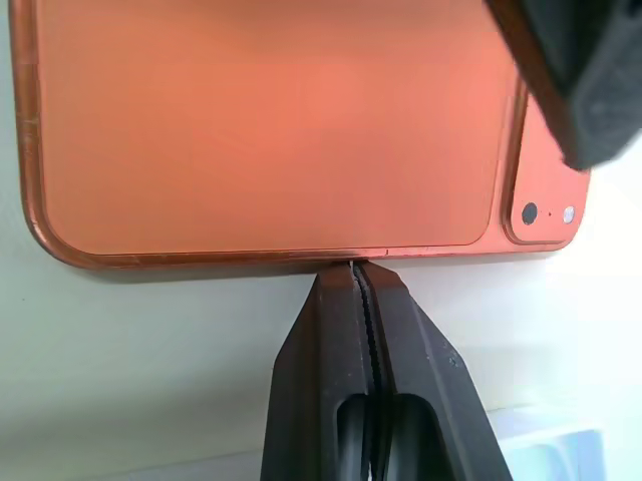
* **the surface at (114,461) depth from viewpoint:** 81 mm
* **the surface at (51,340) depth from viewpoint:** 79 mm
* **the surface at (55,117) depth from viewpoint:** 67 mm
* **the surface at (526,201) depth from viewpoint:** 112 mm
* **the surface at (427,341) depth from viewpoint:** 66 mm
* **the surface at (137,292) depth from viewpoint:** 86 mm
